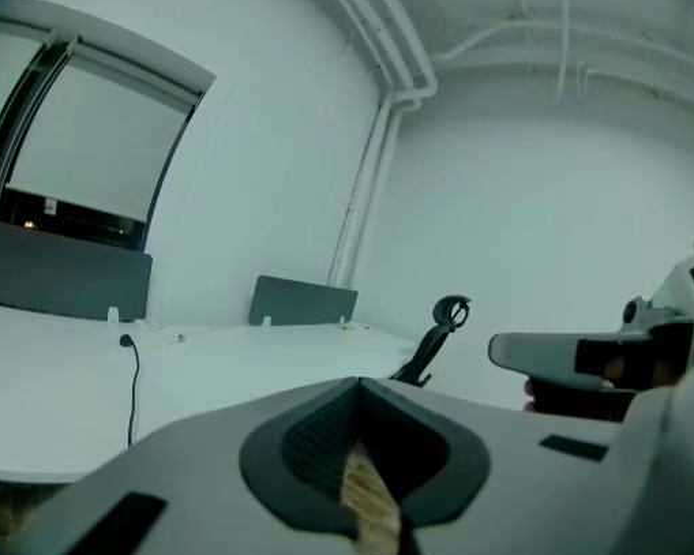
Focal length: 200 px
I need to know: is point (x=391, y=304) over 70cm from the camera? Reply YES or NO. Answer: YES
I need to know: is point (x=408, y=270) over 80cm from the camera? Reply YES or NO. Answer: YES
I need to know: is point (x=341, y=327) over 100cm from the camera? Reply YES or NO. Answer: YES
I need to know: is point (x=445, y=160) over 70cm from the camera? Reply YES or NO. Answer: YES
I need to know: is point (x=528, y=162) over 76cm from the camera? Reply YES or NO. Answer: YES
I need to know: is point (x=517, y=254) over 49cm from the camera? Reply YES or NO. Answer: YES
